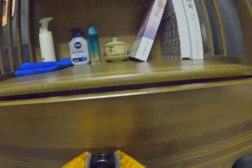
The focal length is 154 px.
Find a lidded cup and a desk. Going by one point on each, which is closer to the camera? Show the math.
Lidded cup: pixel (115, 48), depth ≈ 43.0 cm
Desk: pixel (130, 75), depth ≈ 17.7 cm
Depths: 17.7 < 43.0
Answer: desk
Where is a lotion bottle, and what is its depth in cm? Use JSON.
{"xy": [78, 47], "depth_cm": 47.1}
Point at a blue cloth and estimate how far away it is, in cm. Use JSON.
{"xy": [42, 66], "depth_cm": 39.0}
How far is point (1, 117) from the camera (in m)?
0.137
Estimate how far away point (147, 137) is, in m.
0.135
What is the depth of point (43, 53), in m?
0.434
